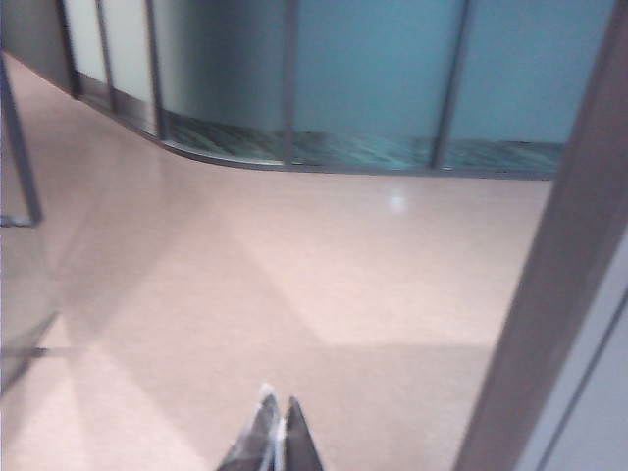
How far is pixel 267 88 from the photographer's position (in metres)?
2.492

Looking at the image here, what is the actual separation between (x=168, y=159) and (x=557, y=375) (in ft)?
8.536

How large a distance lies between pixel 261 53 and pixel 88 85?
161.1cm

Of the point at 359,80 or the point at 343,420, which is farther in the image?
the point at 359,80

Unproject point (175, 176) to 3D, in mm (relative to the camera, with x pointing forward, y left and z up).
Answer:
(2448, 807, 332)

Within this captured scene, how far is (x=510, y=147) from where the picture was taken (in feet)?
8.944

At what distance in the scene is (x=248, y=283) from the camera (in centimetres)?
165.9

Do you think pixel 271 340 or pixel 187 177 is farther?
pixel 187 177

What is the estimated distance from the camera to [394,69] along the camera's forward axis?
2467 millimetres

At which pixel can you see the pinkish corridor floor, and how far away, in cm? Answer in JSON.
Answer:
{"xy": [295, 276], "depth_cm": 172.0}

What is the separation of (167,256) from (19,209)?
59.8 cm

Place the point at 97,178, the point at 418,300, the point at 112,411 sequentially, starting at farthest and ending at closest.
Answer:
the point at 97,178
the point at 418,300
the point at 112,411

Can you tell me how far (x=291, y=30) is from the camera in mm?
2347

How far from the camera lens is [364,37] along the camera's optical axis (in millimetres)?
2380

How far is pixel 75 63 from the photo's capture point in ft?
10.616

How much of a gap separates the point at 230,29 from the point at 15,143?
1543 millimetres

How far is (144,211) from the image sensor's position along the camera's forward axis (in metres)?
2.075

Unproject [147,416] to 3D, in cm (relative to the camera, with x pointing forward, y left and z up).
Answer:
(114.0, 44.4, -45.8)
